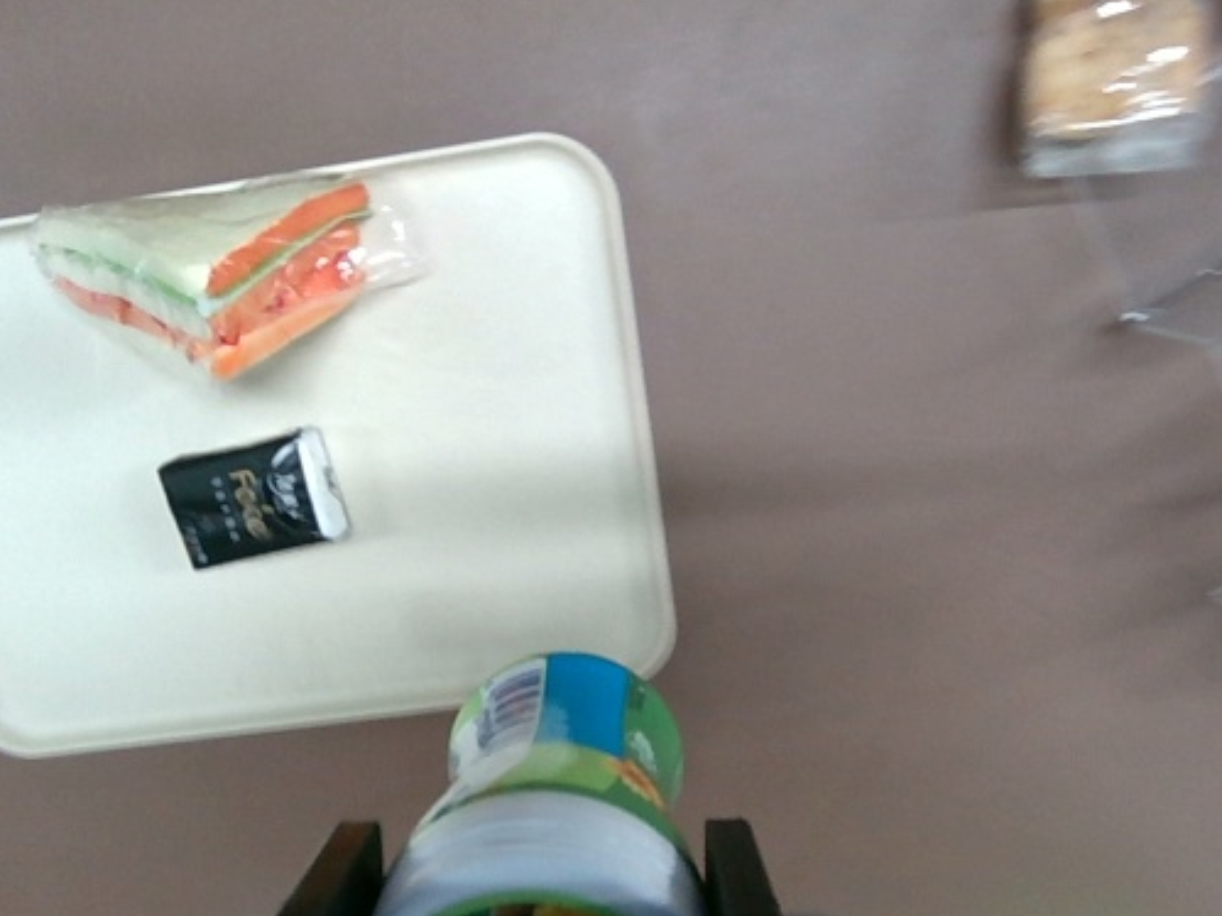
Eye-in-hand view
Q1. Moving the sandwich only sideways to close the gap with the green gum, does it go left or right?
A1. right

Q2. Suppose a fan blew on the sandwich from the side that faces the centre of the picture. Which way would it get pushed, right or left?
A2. left

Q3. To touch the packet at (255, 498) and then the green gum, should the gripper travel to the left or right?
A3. right

